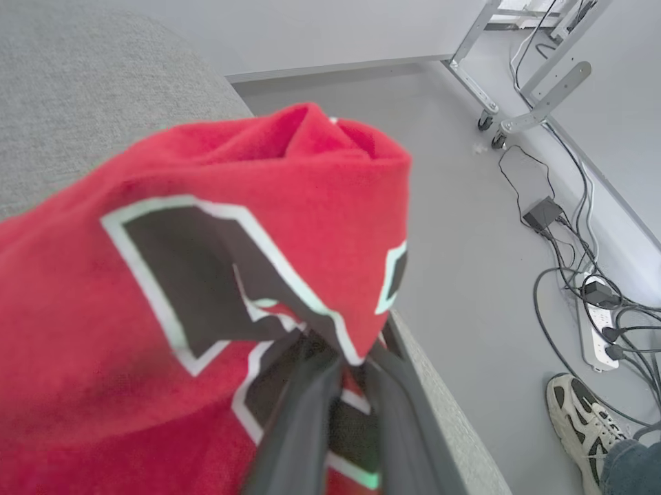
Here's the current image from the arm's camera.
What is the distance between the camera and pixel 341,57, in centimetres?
approx. 71.9 centimetres

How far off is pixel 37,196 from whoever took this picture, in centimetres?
approx. 17.5 centimetres

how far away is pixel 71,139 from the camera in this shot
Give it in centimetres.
approx. 19.9 centimetres

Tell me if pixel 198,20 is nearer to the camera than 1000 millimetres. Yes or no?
yes

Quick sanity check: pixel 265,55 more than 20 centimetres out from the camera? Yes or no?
yes

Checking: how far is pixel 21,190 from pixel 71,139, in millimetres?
approx. 43 millimetres

